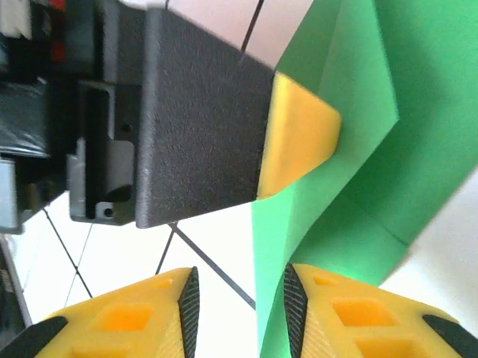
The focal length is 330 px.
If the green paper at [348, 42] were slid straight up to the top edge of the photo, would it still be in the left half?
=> no
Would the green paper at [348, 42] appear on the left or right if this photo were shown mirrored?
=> left
